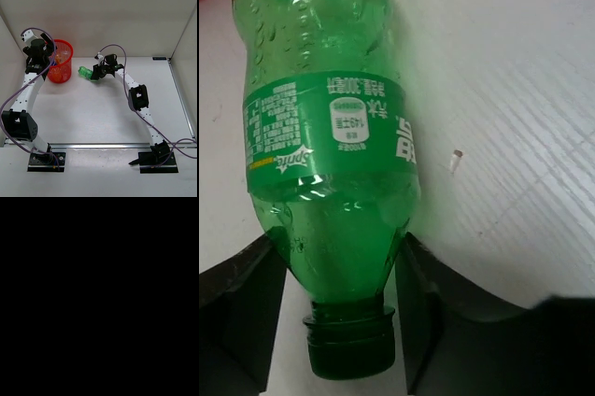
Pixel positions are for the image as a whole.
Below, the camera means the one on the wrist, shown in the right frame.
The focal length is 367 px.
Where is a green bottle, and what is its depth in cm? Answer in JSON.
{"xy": [324, 109], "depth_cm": 11.6}
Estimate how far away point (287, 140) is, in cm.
11.7
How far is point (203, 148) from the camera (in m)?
0.21
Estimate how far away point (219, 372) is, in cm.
7.4
